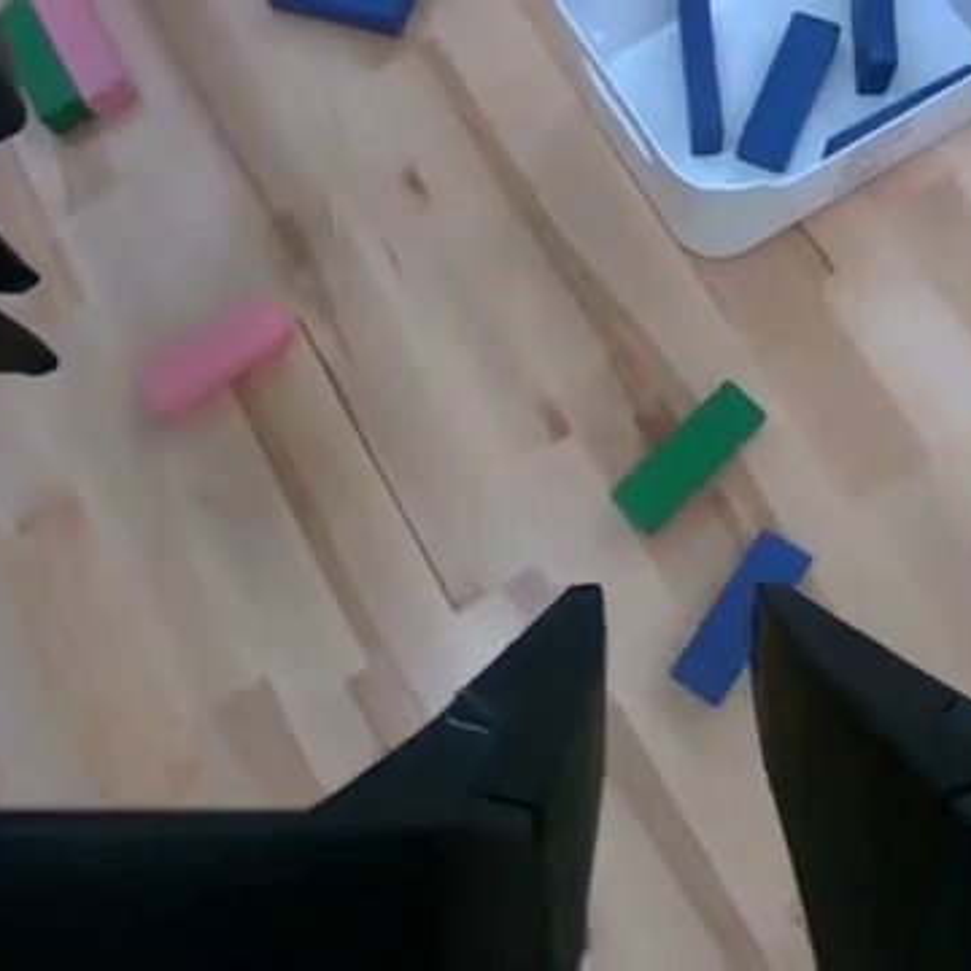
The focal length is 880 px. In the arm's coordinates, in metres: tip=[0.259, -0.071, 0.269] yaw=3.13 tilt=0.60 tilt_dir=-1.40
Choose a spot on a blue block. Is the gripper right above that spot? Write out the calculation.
Blue block: pixel (716, 672)
Spot straight below the gripper: (714, 667)
Offset right in the image ~ 0.001 m
Offset up in the image ~ -0.002 m
Image right, in the arm's axes = (cos(yaw), sin(yaw)) = (cos(3.13), sin(3.13)) = (-1.000, 0.012)
Image up, in the arm's axes = (-sin(yaw), cos(yaw)) = (-0.012, -1.000)
Move = offset right * image right + offset up * image up = 0.001 * (-1.000, 0.012) + (-0.002) * (-0.012, -1.000) = (-0.001, 0.002) m
New position = tip + move = (0.259, -0.071) + (-0.001, 0.002) = (0.258, -0.069) m
Length of the move = sqrt((-0.001)**2 + 0.002**2) = 0.002 m
Lined up (within 0.02 m)? 0.002 < 0.02, so yes
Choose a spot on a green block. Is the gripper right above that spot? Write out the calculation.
Green block: pixel (729, 416)
Spot straight below the gripper: (714, 667)
Offset right in the image ~ 0.009 m
Offset up in the image ~ 0.108 m
Image right, in the arm's axes = (cos(yaw), sin(yaw)) = (cos(3.13), sin(3.13)) = (-1.000, 0.012)
Image up, in the arm's axes = (-sin(yaw), cos(yaw)) = (-0.012, -1.000)
Move = offset right * image right + offset up * image up = 0.009 * (-1.000, 0.012) + 0.108 * (-0.012, -1.000) = (-0.010, -0.108) m
New position = tip + move = (0.259, -0.071) + (-0.010, -0.108) = (0.249, -0.179) m
Length of the move = sqrt((-0.010)**2 + (-0.108)**2) = 0.108 m
Lined up (within 0.02 m)? 0.108 >= 0.02, so no
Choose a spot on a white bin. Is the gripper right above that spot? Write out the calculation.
White bin: pixel (729, 203)
Spot straight below the gripper: (714, 667)
Offset right in the image ~ 0.010 m
Offset up in the image ~ 0.182 m
Image right, in the arm's axes = (cos(yaw), sin(yaw)) = (cos(3.13), sin(3.13)) = (-1.000, 0.012)
Image up, in the arm's axes = (-sin(yaw), cos(yaw)) = (-0.012, -1.000)
Move = offset right * image right + offset up * image up = 0.010 * (-1.000, 0.012) + 0.182 * (-0.012, -1.000) = (-0.012, -0.182) m
New position = tip + move = (0.259, -0.071) + (-0.012, -0.182) = (0.247, -0.253) m
Length of the move = sqrt((-0.012)**2 + (-0.182)**2) = 0.182 m
Lined up (within 0.02 m)? 0.182 >= 0.02, so no
